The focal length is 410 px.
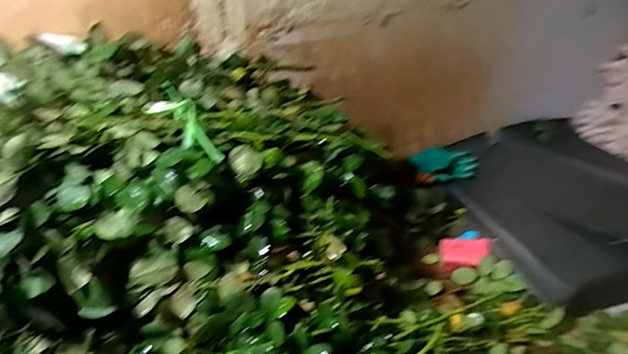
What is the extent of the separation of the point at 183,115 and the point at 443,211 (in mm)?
742

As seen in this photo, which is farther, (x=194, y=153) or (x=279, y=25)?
(x=279, y=25)

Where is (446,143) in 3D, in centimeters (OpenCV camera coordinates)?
(41.2, -10.3, 127.3)

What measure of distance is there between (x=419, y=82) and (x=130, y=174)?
32.45 inches

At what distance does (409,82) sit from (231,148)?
25.28 inches

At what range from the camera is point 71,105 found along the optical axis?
0.740m

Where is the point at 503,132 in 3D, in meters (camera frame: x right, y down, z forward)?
(0.588, -0.137, 1.274)

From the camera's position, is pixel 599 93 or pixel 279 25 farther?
pixel 599 93

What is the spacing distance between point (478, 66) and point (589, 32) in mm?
404

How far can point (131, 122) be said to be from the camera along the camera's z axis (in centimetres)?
69.8

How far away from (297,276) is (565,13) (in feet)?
3.755

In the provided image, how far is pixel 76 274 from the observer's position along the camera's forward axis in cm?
55.7

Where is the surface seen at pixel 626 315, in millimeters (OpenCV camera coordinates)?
(622, 275, 816)

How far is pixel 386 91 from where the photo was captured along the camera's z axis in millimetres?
1130

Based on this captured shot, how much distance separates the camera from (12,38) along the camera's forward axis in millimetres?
1007

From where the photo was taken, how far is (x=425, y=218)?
1.103 meters

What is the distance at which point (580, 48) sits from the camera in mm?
1298

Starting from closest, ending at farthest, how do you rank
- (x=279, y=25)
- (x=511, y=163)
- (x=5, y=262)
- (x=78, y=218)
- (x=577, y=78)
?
(x=5, y=262) → (x=78, y=218) → (x=279, y=25) → (x=511, y=163) → (x=577, y=78)

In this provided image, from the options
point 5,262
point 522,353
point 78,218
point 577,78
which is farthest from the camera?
point 577,78

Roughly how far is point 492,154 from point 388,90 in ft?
1.244

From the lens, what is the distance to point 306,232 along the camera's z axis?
78.4 cm

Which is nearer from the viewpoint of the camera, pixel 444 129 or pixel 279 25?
pixel 279 25

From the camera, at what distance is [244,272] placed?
687mm
